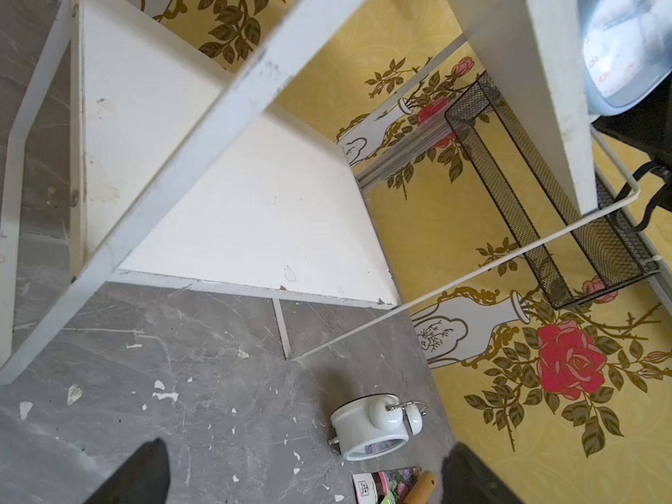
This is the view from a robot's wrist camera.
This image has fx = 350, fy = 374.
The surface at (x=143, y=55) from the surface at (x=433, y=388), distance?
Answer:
About 70.3 cm.
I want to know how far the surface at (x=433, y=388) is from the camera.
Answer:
About 72.1 cm.
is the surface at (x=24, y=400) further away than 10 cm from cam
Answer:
Yes.
